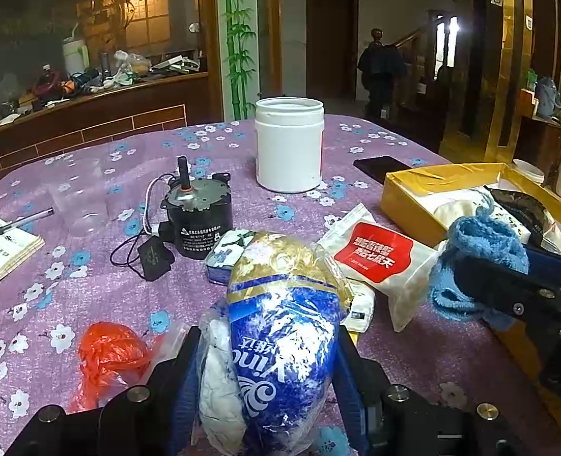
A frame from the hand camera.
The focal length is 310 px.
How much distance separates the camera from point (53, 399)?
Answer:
14.2 cm
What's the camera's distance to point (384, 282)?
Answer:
19.1 cm
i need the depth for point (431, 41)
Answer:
308.1 cm
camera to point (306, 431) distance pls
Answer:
8.9 cm
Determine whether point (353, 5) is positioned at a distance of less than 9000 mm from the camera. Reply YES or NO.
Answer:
YES
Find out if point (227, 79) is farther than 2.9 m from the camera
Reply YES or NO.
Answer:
NO
